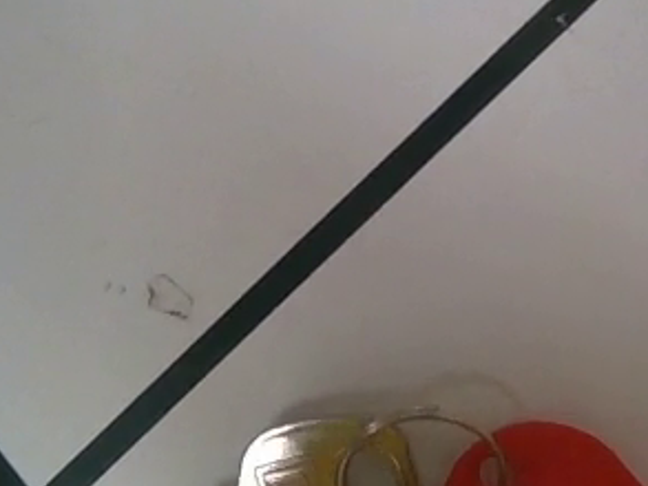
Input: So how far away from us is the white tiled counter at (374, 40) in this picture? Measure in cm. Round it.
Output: Depth: 11 cm.
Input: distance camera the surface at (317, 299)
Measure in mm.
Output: Maybe 103 mm.
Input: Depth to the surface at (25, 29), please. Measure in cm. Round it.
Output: It's 12 cm away.
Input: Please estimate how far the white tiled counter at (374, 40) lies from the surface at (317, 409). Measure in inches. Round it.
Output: About 2 in apart.
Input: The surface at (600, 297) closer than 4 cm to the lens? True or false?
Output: False.
